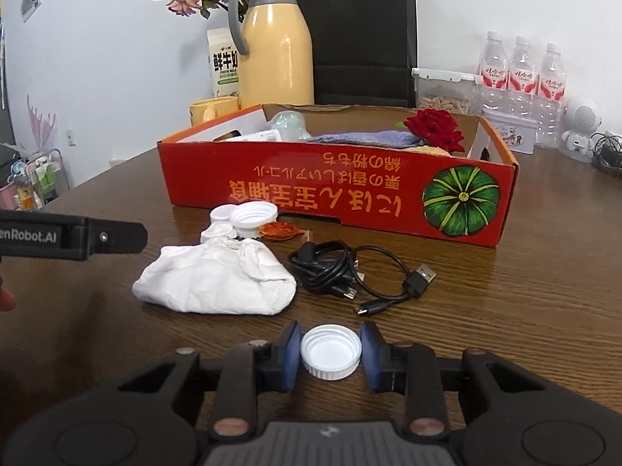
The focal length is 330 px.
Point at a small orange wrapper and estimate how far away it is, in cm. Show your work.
Location: (278, 230)
Edges: (259, 231), (308, 231)
Span in the image = 308 - 259 = 49 px
Physical span ≈ 3.9 cm
Distance from the camera = focal length × physical span / span in the image = 330 × 3.9 / 49 = 26.3 cm
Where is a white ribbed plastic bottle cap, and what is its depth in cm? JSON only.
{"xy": [331, 351], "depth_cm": 12.8}
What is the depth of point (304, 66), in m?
0.526
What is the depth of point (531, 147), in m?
0.510
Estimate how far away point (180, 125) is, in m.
0.953
